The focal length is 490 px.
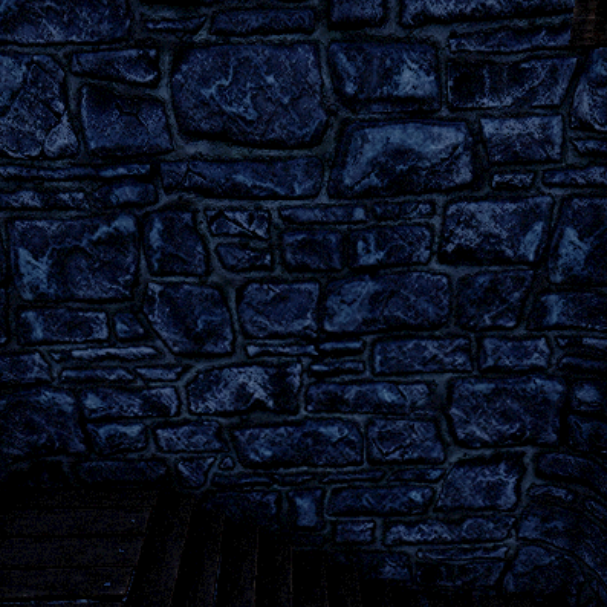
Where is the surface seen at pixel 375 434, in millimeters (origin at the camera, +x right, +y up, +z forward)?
(692, -1270, 5008)

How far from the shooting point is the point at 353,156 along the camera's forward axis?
388cm

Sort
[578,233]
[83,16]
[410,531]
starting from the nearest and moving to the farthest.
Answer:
[83,16]
[578,233]
[410,531]

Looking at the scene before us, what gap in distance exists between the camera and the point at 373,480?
17.2 feet

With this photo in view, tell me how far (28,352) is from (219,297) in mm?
1919

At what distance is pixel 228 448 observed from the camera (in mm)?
5034

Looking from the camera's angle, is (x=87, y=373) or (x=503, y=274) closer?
(x=503, y=274)

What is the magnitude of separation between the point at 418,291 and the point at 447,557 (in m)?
3.19

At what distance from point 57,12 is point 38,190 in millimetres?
1381

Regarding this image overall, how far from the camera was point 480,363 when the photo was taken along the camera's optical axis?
15.4 feet

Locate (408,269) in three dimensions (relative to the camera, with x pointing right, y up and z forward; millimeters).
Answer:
(905, 308, 4297)

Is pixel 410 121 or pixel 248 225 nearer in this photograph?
pixel 410 121

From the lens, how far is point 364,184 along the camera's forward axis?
397cm

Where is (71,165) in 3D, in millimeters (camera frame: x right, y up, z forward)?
(-1911, 1135, 3819)

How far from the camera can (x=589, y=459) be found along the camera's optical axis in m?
5.05

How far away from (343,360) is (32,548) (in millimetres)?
3212

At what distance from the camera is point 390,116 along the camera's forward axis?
12.3 feet

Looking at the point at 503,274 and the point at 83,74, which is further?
the point at 503,274

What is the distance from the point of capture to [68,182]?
3875 millimetres

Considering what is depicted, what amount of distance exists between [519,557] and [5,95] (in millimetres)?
6719

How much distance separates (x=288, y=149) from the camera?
383 cm

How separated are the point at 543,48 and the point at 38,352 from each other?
4.97m

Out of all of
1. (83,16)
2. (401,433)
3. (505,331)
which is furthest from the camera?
(401,433)
